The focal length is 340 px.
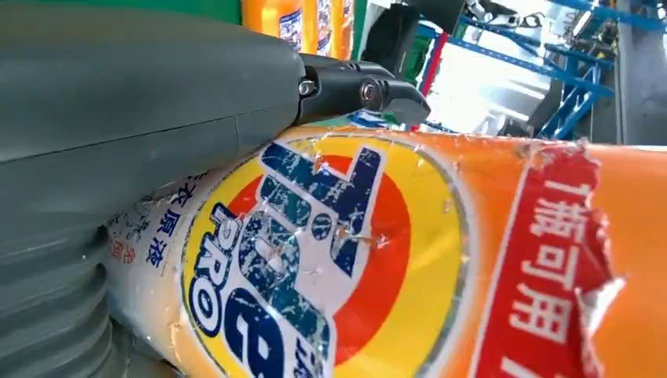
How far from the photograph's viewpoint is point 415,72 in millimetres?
2651
